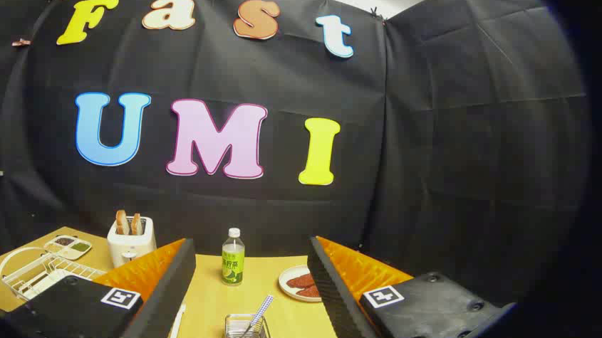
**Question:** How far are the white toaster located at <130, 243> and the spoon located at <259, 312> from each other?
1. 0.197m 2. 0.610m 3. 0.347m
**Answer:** 3

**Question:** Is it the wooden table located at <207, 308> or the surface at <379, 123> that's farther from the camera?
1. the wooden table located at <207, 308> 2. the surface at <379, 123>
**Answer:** 2

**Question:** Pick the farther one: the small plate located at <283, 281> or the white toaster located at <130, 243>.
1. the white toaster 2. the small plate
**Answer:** 2

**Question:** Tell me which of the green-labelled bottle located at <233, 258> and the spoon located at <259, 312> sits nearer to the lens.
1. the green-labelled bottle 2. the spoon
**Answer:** 2

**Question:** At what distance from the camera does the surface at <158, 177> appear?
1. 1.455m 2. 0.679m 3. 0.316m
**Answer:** 2

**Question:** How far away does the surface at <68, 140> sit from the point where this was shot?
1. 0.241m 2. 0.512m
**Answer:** 2

